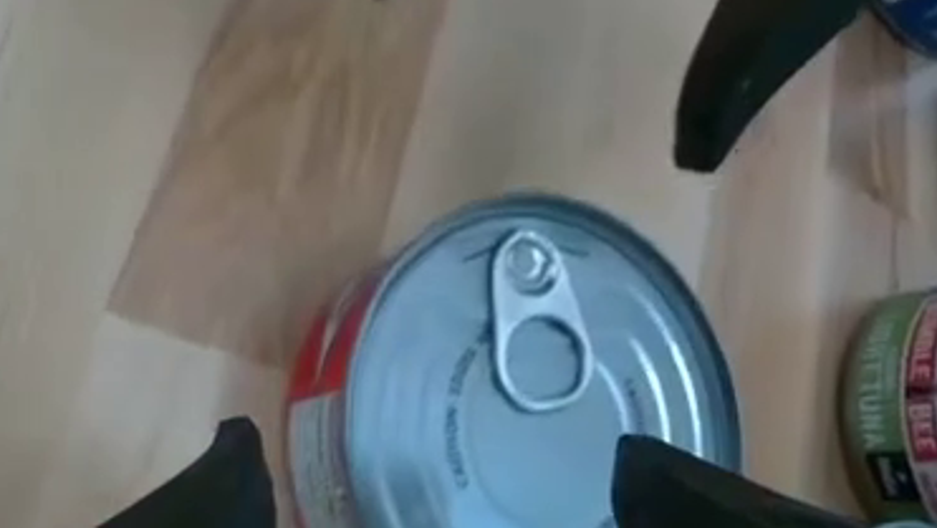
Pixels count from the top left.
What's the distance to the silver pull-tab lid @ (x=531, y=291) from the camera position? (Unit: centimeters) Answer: 14.4 centimeters
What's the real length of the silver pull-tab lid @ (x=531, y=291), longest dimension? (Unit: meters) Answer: 0.031 meters
